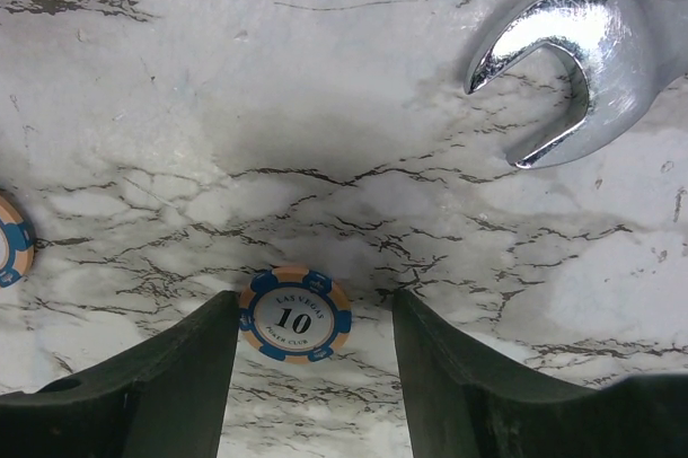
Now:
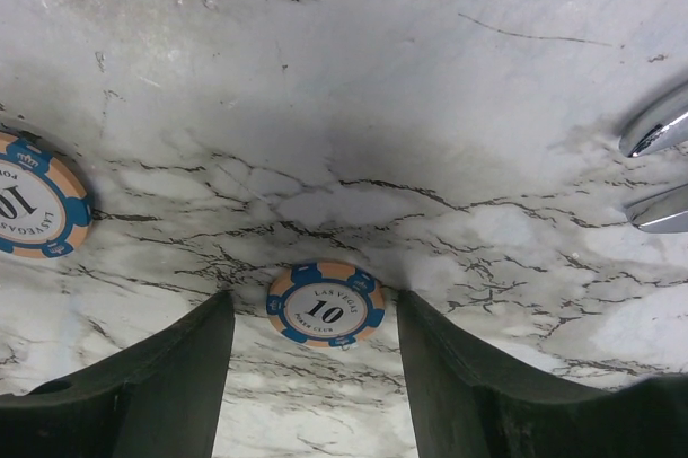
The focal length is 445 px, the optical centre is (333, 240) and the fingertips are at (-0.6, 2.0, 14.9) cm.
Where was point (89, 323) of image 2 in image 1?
[56, 360]
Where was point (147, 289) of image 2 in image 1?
[97, 315]
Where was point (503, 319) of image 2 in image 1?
[441, 303]
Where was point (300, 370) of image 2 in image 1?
[260, 393]
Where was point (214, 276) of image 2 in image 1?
[151, 292]
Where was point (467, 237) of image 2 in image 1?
[366, 213]
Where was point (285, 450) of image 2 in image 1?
out of view
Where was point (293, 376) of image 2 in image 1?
[256, 401]
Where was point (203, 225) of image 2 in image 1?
[128, 239]
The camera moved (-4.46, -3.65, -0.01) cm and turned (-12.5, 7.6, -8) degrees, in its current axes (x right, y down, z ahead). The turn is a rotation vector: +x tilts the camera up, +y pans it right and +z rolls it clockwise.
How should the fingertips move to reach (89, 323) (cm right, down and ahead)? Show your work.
Match in image 1: (56, 360)
Lens distortion: small
Corrected for the turn = (56, 360) rotated by (12.5, -7.6, 8) degrees = (-33, 221)
Disparity in x = -33 - 89 = -122 px
Pixels from centre = -33 - 333 = -366 px
Depth = (focal length * move right - pixels from centre * move ahead) / disparity = (445 * (-4.46) - (-366) * (-0.01)) / (-122) = (-1984.7 - 3.66) / (-122) = -1988.36 / (-122) = 16.3 cm
Right of the camera = (x - centre x) * depth / focal length = (89 - 333) * 16.3 / 445 = -8.9 cm
Down from the camera = (y - centre y) * depth / focal length = (323 - 240) * 16.3 / 445 = 3.0 cm
Offset = (right, down, depth) - fingertips = (-8.9, 3.0, 16.3) - (-0.6, 2.0, 14.9) = (-8.3, 1.0, 1.4) cm
Between the fingers? no
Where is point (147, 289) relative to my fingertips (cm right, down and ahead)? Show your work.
Match in image 1: (97, 315)
Lens distortion: small
Corrected for the turn = (97, 315) rotated by (12.5, -7.6, 8) degrees = (15, 179)
Disparity in x = 15 - 147 = -132 px
Pixels from centre = 15 - 333 = -318 px
Depth = (focal length * move right - pixels from centre * move ahead) / disparity = (445 * (-4.46) - (-318) * (-0.01)) / (-132) = (-1984.7 - 3.18) / (-132) = -1987.88 / (-132) = 15.1 cm
Right of the camera = (x - centre x) * depth / focal length = (147 - 333) * 15.1 / 445 = -6.3 cm
Down from the camera = (y - centre y) * depth / focal length = (289 - 240) * 15.1 / 445 = 1.7 cm
Offset = (right, down, depth) - fingertips = (-6.3, 1.7, 15.1) - (-0.6, 2.0, 14.9) = (-5.7, -0.3, 0.2) cm
Between the fingers? no
